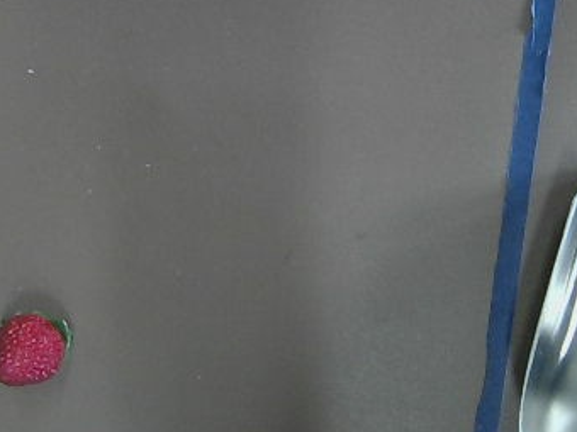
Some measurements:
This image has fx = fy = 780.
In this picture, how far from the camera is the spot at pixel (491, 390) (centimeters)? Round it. About 35 cm
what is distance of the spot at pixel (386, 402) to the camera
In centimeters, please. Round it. About 35 cm
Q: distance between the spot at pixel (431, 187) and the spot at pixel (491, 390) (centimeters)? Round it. About 9 cm
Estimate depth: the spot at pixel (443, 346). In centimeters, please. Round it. About 34 cm
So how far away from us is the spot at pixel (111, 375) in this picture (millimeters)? About 362 mm
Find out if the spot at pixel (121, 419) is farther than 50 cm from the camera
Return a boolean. False
